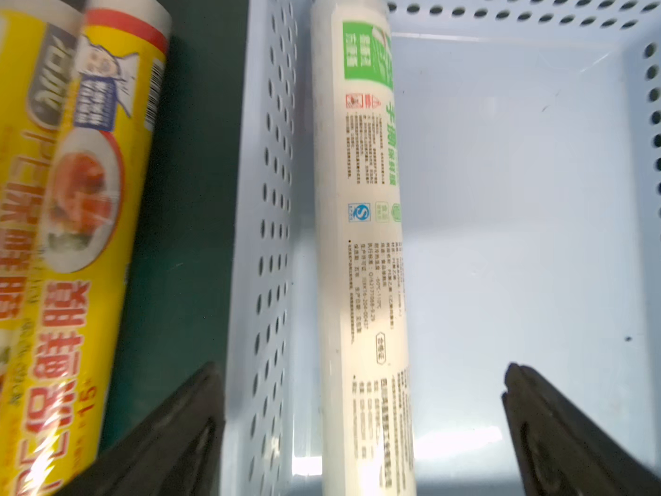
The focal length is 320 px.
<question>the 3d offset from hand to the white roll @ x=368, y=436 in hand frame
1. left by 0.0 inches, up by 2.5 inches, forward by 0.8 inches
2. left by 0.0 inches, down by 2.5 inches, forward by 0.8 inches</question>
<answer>2</answer>
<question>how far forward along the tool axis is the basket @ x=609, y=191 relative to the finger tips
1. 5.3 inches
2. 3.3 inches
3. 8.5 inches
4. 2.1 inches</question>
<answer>1</answer>
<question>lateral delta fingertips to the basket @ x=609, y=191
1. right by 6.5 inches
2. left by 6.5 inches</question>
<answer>1</answer>
